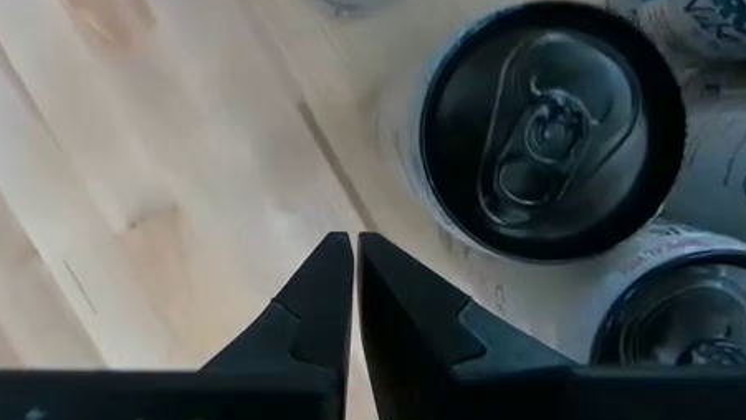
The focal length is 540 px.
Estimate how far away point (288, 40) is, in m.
0.26
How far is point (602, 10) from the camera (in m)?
0.11
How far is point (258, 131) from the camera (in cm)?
31.2
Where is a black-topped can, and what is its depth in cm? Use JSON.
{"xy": [533, 136], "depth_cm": 11.0}
